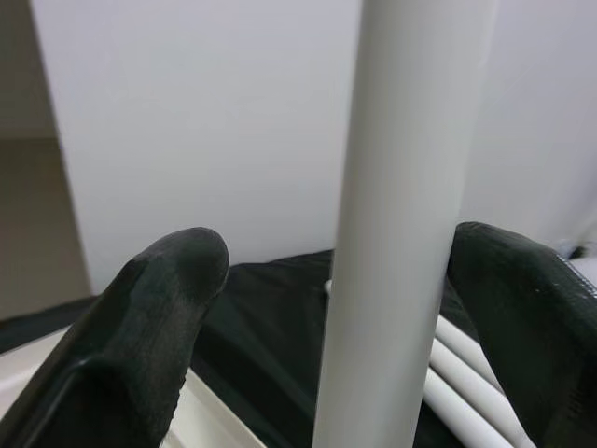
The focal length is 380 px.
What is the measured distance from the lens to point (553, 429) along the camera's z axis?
6.2 centimetres

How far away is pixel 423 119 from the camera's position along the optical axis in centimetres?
8.1

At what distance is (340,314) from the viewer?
95mm

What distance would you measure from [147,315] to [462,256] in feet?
0.225

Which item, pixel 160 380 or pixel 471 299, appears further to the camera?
pixel 471 299

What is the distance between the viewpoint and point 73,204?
557 millimetres

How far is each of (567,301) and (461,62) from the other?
0.050m

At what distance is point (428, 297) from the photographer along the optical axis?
9.1cm

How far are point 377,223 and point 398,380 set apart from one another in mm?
40

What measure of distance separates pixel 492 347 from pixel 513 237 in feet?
0.076

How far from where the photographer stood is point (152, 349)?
0.204ft

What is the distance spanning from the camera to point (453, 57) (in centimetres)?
7.8

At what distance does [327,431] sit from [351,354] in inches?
0.96

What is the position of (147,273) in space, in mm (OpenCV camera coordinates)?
(-28, 9, 69)

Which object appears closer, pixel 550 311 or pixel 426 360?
pixel 550 311

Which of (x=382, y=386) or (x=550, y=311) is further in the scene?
(x=382, y=386)

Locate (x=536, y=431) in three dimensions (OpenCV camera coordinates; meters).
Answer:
(0.041, 0.036, 0.066)

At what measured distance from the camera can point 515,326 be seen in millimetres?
70

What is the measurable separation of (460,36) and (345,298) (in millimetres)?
63

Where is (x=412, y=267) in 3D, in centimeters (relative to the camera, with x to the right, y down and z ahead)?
(2.5, 1.0, 8.8)

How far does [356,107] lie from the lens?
8.7 centimetres
